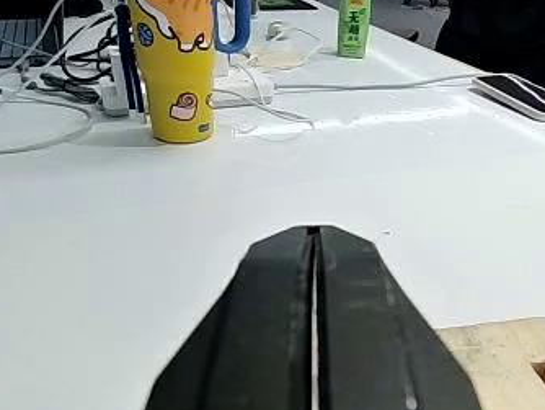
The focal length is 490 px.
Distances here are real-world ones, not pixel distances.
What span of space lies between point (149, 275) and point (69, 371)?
0.088 metres

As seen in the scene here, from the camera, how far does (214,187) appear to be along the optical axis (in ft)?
1.545

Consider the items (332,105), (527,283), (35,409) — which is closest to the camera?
(35,409)

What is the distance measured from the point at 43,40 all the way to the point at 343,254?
3.198 feet

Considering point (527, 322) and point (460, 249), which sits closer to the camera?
point (527, 322)

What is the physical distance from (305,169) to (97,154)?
22.0 cm

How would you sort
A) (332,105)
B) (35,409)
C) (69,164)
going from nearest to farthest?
(35,409)
(69,164)
(332,105)

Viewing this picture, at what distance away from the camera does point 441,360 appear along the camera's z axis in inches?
2.43

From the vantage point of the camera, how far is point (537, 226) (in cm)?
40.9

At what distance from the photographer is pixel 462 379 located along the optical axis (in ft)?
0.196

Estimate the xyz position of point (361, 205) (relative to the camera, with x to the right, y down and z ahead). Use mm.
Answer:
(80, 0, 439)

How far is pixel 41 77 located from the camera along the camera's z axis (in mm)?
709

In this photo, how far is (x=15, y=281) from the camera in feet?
1.140

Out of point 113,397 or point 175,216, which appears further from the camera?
point 175,216

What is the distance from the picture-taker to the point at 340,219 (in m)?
0.419

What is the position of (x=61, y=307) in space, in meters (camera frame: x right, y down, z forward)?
(-0.134, 0.066, 0.325)

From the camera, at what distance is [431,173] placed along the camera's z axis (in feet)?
1.621

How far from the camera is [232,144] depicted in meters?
0.560

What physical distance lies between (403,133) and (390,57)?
37.5cm

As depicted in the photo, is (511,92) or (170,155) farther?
(511,92)

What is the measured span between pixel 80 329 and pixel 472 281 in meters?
0.262

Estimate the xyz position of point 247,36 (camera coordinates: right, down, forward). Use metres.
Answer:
(-0.029, -0.195, 0.578)

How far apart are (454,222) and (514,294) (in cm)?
9.4
